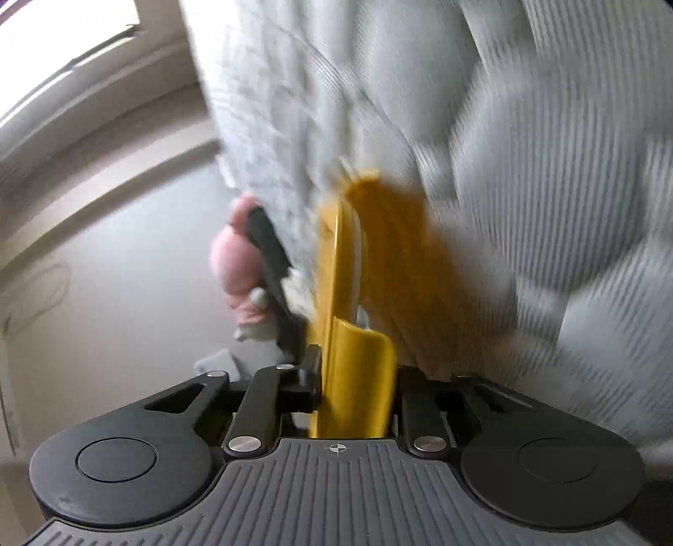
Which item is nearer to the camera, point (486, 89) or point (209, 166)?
point (486, 89)

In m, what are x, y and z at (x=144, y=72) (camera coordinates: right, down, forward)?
(-1.182, -1.263, 1.348)

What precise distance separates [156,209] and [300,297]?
1216 millimetres

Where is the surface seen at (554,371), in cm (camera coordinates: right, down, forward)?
(8.1, 3.5, 9.4)

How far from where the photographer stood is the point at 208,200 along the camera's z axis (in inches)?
55.22

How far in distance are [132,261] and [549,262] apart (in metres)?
1.585

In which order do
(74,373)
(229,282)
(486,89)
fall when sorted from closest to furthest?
(486,89)
(229,282)
(74,373)

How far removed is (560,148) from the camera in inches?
2.45

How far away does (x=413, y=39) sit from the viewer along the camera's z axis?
88 mm

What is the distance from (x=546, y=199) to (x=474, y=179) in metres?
0.032

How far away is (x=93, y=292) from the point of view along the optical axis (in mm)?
1205

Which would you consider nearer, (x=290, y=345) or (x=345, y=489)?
(x=345, y=489)

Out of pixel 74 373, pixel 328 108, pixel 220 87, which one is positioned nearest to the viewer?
pixel 328 108

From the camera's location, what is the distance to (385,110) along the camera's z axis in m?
0.130

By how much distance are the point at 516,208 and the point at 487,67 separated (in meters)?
0.046

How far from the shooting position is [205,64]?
78.8 centimetres

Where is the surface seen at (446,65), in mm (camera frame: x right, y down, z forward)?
(37, -71, 83)

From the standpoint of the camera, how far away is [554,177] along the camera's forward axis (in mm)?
68

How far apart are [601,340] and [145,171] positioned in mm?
1789

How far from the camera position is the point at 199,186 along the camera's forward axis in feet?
4.681

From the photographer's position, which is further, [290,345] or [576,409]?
[290,345]

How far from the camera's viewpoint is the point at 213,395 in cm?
7.3

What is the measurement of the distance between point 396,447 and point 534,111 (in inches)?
3.55
